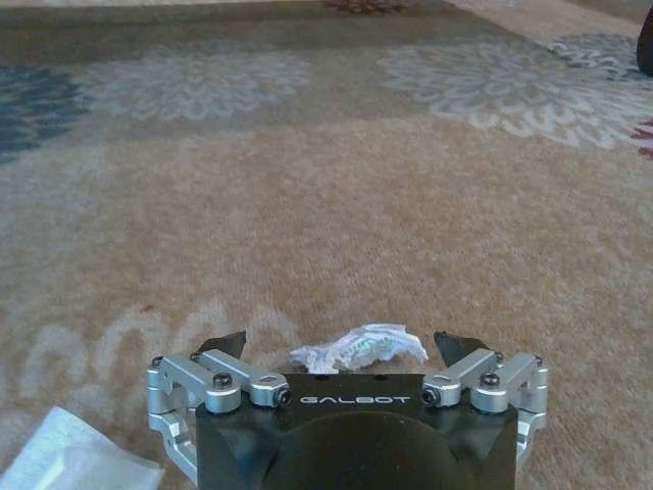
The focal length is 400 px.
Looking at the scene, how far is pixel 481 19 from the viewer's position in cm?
87.1

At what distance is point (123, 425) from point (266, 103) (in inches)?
16.43

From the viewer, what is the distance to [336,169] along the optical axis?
1.311 feet

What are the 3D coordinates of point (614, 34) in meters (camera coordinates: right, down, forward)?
(0.596, -0.434, 0.804)

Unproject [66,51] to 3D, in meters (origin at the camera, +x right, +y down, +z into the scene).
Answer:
(-0.425, -0.328, 0.660)

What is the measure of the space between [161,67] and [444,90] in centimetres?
42.3

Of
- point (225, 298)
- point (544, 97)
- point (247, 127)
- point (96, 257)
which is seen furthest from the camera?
point (544, 97)

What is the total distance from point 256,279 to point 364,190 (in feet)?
0.474

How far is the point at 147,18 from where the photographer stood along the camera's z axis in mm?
824

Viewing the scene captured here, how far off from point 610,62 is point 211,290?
768 millimetres

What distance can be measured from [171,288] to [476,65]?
1.979ft

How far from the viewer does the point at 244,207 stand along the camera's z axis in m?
0.350

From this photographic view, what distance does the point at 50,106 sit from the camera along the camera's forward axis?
498 millimetres

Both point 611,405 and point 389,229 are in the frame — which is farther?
point 389,229

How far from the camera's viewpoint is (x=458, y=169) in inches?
15.91

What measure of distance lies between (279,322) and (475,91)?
0.475m

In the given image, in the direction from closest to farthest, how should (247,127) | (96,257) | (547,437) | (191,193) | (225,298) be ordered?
(547,437) → (225,298) → (96,257) → (191,193) → (247,127)

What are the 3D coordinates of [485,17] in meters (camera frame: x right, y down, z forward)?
(0.368, -0.517, 0.888)

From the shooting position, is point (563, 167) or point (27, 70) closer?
point (563, 167)

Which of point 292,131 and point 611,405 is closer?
point 611,405

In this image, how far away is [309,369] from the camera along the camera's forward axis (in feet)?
0.725

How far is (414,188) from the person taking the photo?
0.377 m

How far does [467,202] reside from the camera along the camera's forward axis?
36.3cm
